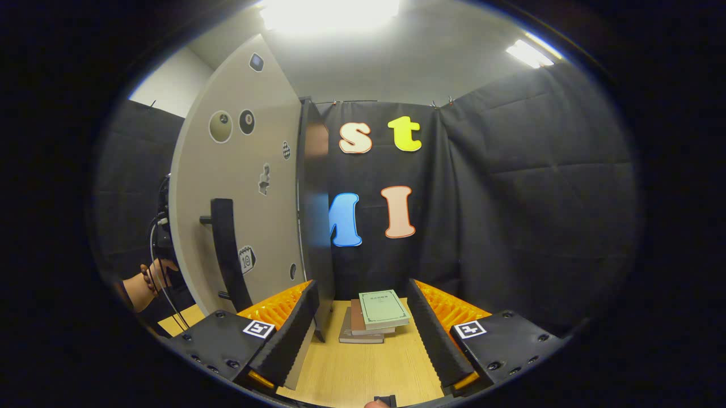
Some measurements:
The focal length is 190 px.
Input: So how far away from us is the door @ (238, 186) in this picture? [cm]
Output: 20 centimeters
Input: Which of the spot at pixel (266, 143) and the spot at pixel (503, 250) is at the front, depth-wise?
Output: the spot at pixel (266, 143)
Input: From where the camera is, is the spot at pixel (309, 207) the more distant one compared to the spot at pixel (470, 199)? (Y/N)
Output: N
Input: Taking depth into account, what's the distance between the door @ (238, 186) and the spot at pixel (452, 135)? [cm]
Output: 105 centimeters
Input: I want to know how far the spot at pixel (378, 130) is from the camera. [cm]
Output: 96 centimeters
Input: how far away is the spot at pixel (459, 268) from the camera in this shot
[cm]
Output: 78 centimeters
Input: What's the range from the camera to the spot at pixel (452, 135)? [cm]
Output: 87 centimeters
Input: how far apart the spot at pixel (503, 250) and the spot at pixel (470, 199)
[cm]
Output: 33 centimeters
